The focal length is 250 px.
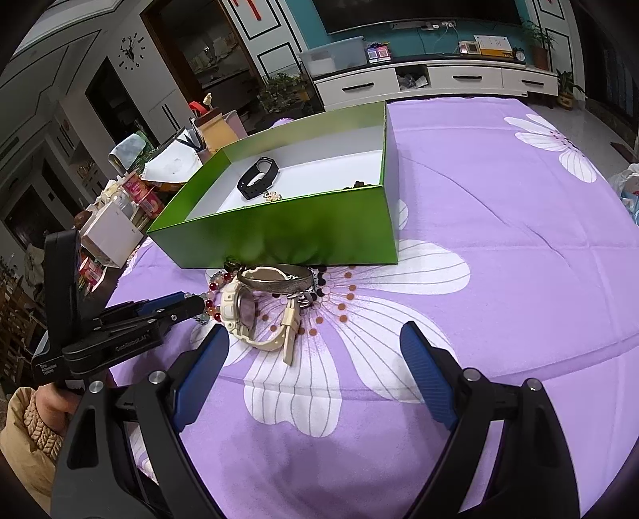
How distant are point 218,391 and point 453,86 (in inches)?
79.23

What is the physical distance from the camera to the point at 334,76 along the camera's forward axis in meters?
1.402

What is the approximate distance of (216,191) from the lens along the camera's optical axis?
358 millimetres

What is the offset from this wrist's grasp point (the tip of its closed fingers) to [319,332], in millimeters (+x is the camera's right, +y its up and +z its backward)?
(1, -17, -45)

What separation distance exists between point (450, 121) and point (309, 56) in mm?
1618

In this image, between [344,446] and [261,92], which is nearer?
[344,446]

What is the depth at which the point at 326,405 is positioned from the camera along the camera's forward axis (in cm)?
13.7

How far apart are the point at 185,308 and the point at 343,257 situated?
147mm

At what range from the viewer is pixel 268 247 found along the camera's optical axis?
0.209m

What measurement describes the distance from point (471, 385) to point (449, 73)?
1.947 m

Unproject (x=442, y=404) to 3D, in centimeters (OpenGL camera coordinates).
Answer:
(4.4, -5.1, -6.7)

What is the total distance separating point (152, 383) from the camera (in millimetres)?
64

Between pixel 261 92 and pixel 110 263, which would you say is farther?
pixel 261 92

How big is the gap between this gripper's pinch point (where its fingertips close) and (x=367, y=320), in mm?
52

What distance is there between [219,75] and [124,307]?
4.383m

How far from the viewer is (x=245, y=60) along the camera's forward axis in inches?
110.20

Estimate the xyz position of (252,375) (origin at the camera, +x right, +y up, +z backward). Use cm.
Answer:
(-4.8, -8.7, -16.8)

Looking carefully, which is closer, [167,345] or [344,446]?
[344,446]

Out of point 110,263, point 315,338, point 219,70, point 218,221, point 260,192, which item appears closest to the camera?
point 315,338

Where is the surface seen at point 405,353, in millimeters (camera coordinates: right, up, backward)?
(43, -45, -108)

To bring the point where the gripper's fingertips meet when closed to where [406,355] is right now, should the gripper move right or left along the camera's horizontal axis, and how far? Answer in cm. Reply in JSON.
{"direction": "right", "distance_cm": 4.2}

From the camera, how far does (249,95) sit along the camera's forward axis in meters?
3.112

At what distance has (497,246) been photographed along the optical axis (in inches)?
6.31

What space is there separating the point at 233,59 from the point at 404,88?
3.110 metres

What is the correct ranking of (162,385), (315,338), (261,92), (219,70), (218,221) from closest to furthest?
(162,385), (315,338), (218,221), (261,92), (219,70)

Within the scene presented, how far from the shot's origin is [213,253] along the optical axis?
24.2 cm

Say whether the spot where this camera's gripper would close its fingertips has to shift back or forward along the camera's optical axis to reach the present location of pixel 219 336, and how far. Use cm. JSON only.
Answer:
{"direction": "back", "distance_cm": 2.3}
